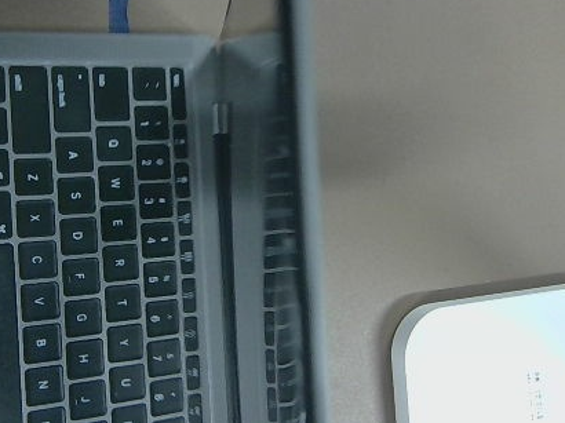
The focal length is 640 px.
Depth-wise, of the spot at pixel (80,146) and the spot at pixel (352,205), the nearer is the spot at pixel (80,146).
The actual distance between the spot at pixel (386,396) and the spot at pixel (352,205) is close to 4.3 inches.
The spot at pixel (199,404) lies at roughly 12.8 inches from the camera.
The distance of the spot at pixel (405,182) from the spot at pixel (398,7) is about 4.1 inches.
